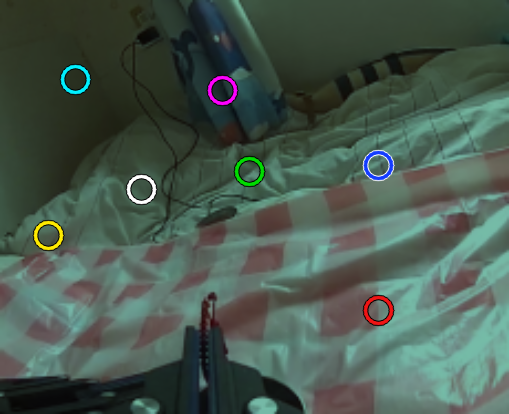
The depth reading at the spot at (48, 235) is 624 millimeters.
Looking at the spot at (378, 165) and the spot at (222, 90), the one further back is the spot at (222, 90).
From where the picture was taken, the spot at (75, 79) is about 1058 millimeters away.
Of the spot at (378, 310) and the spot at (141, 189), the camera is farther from the spot at (141, 189).
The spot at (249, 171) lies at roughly 765 millimeters from the camera.
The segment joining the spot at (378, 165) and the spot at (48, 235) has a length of 636 millimeters.
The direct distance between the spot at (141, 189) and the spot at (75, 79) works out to 608 millimeters.
